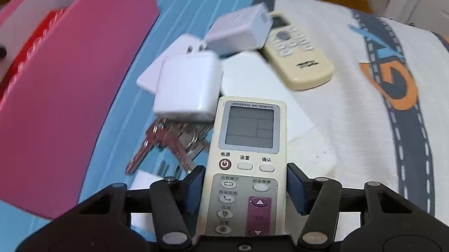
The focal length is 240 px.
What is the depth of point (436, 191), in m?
0.161
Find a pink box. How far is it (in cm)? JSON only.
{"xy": [49, 117], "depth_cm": 12.9}
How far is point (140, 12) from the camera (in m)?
0.234
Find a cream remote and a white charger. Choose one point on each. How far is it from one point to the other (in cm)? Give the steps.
Cream remote: at (244, 185), depth ≈ 12.0 cm
White charger: at (189, 79), depth ≈ 18.9 cm
Offset across the image ≈ 8.0 cm
Depth offset = 18.9 - 12.0 = 6.9 cm
Total distance = √(offset across the image² + depth offset²) = √(8.0² + 6.9²) = 10.6 cm
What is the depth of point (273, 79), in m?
0.212
